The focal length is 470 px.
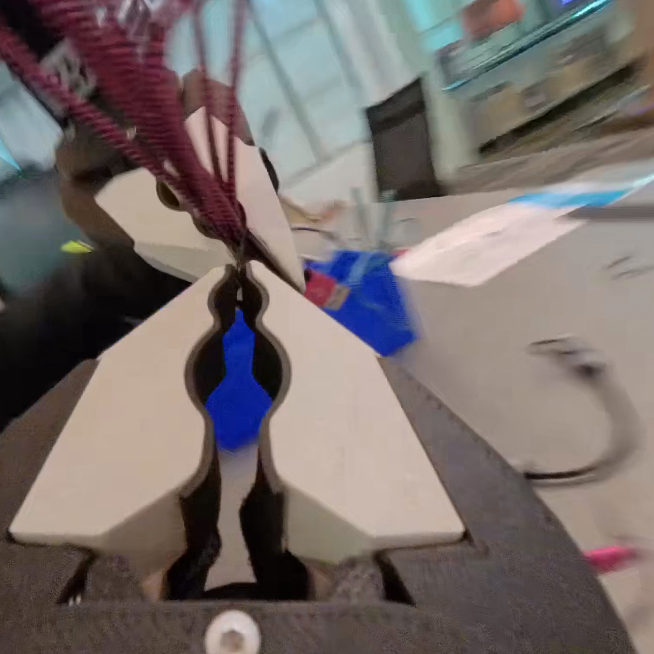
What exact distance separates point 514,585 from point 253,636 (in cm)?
3.3

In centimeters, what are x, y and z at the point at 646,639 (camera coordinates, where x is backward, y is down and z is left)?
(-23.0, 12.9, -12.7)

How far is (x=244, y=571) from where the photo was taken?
35.5 cm

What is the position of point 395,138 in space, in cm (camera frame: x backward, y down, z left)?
(-181.9, -70.1, -22.3)

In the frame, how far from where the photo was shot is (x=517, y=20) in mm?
5035

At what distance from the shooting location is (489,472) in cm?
7.9

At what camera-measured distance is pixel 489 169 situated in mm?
4712

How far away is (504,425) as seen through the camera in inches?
15.18

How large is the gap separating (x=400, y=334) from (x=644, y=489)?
0.974 feet

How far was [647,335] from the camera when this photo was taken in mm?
413

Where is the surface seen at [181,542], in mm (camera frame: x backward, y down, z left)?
(-70, 33, 23)

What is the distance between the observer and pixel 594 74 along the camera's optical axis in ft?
17.373

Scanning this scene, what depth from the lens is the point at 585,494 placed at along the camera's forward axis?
30.4 cm

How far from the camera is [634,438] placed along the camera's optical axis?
1.075 ft
